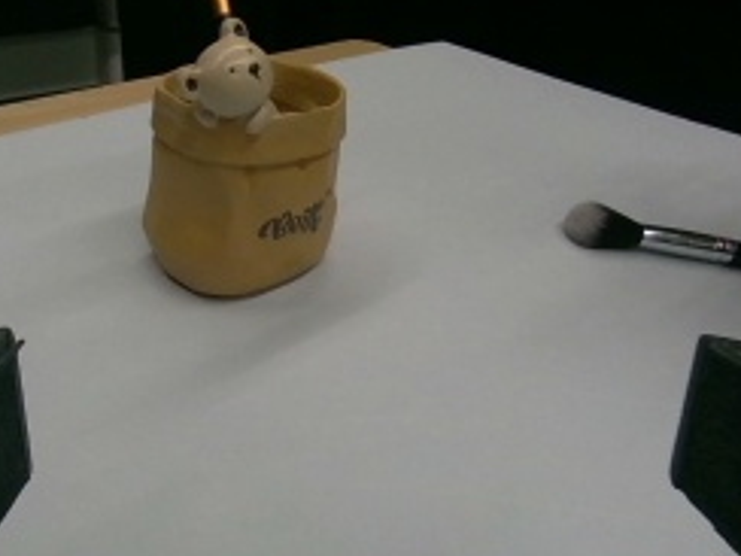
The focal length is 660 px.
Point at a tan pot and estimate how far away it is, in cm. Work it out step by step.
Pixel: (241, 208)
Edges: (153, 171), (332, 186)
Size in pixels = sqrt((332 - 153)^2 + (186 - 171)^2) = 180 px
Real size: about 7.3 cm
Depth = focal length * real size / size in pixels = 660 * 7.3 / 180 = 26.8 cm
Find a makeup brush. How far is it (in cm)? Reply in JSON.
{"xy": [596, 226], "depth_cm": 33.3}
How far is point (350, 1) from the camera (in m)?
1.432
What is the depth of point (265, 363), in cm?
25.0
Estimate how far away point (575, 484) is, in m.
0.215
